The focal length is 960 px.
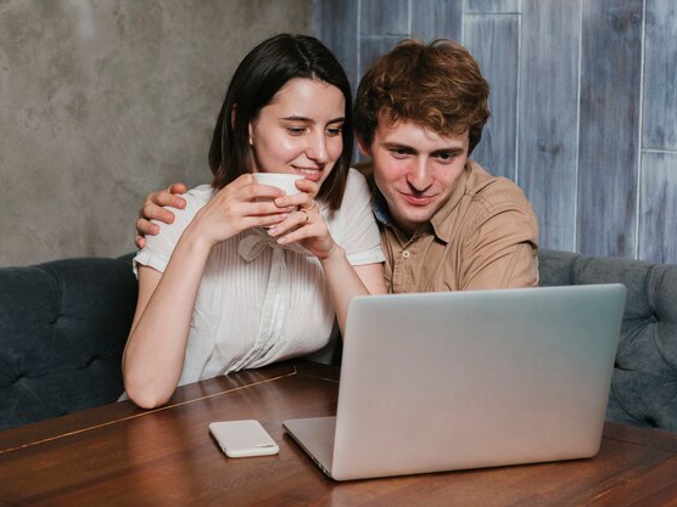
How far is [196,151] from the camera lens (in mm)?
2817

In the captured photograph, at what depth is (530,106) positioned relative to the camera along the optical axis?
2.56 m

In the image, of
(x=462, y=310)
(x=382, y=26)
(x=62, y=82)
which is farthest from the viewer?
(x=382, y=26)

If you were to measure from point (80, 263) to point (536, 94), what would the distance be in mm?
1244

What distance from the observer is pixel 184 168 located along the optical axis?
2.78 meters

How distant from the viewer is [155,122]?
8.77ft

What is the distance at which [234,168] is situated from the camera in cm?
191

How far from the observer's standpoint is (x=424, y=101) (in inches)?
68.0

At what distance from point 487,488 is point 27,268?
1283 mm

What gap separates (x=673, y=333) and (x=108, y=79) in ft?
5.04

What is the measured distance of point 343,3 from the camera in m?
3.00

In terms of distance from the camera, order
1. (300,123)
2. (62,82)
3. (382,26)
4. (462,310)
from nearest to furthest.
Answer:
(462,310) → (300,123) → (62,82) → (382,26)

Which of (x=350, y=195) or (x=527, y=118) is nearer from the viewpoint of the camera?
(x=350, y=195)

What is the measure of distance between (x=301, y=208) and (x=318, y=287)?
0.32m

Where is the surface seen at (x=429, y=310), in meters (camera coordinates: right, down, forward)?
(0.11, 0.07, 1.14)

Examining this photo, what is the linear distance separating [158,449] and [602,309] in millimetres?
619

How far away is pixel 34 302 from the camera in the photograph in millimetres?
2052

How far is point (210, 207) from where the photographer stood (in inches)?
65.0

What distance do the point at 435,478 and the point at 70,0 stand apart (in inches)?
66.8

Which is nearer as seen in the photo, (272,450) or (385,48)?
(272,450)

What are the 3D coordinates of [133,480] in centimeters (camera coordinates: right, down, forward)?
(-25, 28, 120)

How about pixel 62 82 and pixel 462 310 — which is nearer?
pixel 462 310

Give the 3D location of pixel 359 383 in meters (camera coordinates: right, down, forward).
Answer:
(0.03, 0.16, 1.15)
